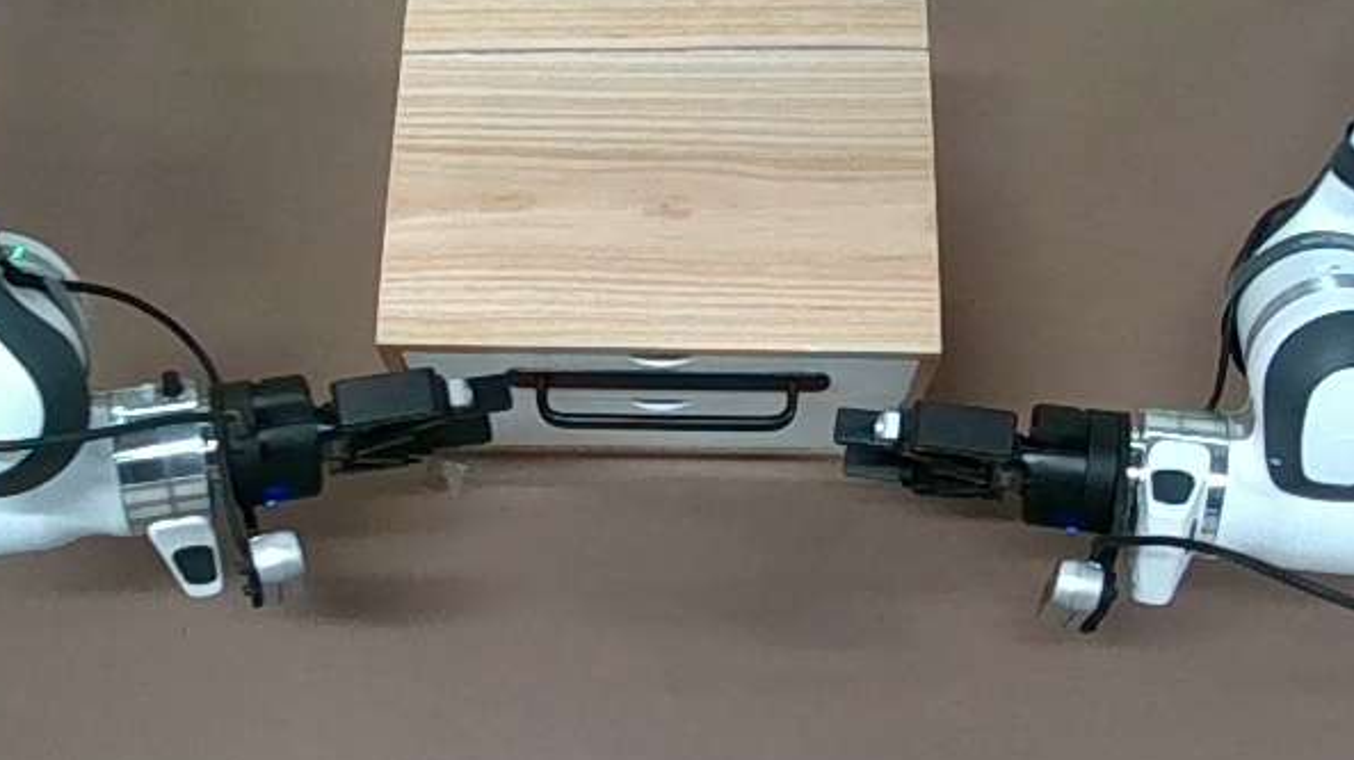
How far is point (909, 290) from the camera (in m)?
0.924
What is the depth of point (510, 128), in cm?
95.8
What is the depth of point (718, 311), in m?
0.918
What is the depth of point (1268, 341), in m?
0.813
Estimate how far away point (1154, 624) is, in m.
1.072
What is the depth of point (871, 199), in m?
0.942
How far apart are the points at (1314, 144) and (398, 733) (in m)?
0.848
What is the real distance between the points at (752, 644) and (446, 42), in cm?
46.7
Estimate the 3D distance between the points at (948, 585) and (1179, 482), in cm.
28.1
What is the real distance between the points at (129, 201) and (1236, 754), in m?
0.934
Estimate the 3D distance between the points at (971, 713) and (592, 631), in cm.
27.5
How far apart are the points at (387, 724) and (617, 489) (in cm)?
23.7
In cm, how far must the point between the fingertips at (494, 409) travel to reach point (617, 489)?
20.1
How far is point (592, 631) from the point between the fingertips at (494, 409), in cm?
22.0
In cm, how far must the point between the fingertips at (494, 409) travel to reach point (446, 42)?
25.1
